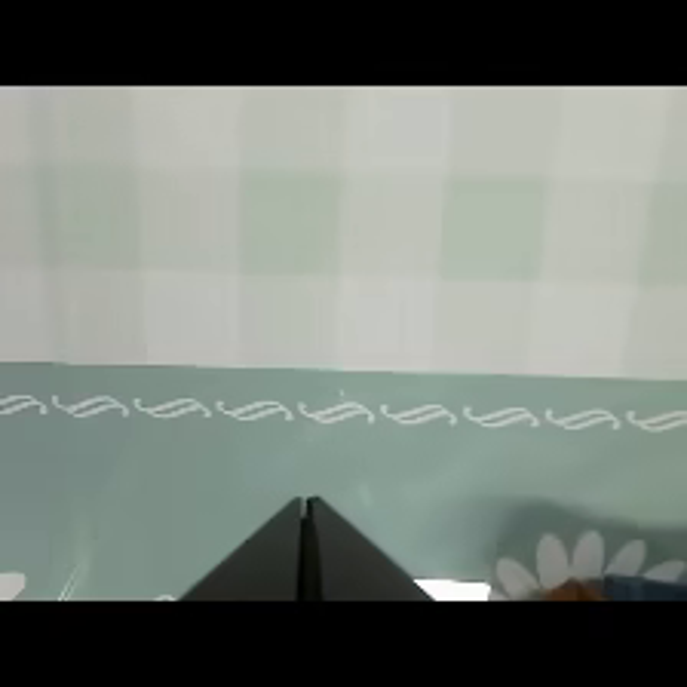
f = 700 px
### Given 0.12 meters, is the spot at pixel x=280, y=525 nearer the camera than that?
No.

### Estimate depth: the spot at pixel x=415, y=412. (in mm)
Roughly 313 millimeters.

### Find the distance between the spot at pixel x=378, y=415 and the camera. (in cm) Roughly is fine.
Roughly 31 centimeters.

